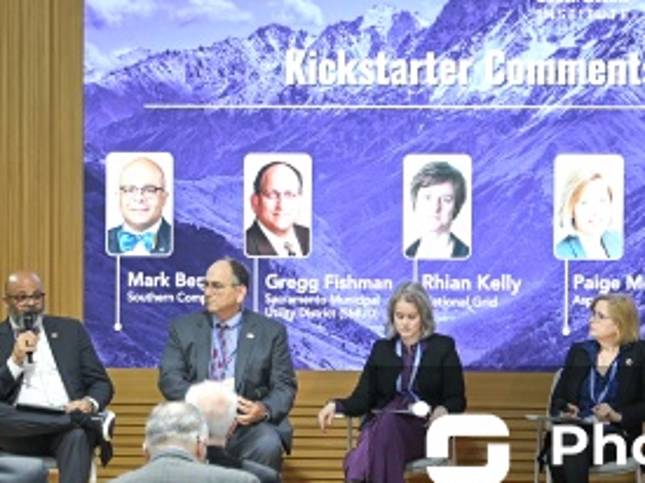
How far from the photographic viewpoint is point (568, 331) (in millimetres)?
10578

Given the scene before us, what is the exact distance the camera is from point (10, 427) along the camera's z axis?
9487 mm

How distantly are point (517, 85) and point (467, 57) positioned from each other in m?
0.29

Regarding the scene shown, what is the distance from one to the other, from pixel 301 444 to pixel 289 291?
0.79m

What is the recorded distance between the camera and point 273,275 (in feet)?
35.2

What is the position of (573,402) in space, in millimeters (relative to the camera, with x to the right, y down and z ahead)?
(1209, 774, 9931)

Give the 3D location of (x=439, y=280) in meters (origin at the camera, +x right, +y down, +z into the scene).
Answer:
(0.61, 0.20, 10.65)

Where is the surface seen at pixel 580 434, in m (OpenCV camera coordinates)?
(1.23, 0.92, 9.79)

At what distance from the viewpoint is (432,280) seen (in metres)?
10.6

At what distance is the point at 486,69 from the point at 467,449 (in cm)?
195

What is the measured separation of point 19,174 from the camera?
425 inches

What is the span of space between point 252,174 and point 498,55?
141 centimetres

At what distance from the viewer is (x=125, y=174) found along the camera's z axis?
35.4 ft

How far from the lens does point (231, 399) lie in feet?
24.0

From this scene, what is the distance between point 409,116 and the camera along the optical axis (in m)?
10.6

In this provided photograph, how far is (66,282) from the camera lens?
423 inches

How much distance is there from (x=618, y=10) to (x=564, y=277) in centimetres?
140

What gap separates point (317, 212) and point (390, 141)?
1.72 ft
